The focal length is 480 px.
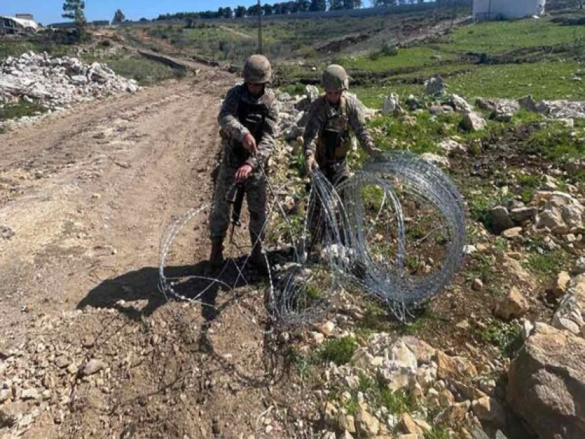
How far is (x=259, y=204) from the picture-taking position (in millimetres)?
5645

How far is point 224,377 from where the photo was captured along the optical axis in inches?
170

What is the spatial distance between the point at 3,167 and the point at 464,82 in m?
20.4

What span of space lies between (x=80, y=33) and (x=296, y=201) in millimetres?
39968

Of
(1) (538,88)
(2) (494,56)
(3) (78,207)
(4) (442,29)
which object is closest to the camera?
(3) (78,207)

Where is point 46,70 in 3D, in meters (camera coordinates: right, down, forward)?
(-11.35, -6.87, 21.98)

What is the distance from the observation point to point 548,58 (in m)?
30.9

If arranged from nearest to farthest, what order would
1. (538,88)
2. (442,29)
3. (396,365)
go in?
(396,365)
(538,88)
(442,29)

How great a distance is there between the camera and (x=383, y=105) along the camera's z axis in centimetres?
1466

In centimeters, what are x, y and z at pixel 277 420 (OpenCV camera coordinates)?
(-13, 168, 399)

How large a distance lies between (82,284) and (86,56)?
29045 mm

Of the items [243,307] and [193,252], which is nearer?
[243,307]

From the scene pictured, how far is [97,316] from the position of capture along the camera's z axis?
5.02m

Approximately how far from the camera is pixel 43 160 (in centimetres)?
1055

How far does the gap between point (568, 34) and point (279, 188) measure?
46.7 m

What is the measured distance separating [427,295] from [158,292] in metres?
3.00

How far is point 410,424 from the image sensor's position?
3.72m

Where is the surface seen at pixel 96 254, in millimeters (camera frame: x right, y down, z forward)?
(-2620, 463, 6355)

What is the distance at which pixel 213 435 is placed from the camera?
3.86 metres

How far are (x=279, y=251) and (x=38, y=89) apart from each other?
54.3 feet

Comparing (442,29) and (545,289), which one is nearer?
(545,289)

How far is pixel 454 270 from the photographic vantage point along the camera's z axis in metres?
4.98

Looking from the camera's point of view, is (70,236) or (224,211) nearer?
(224,211)
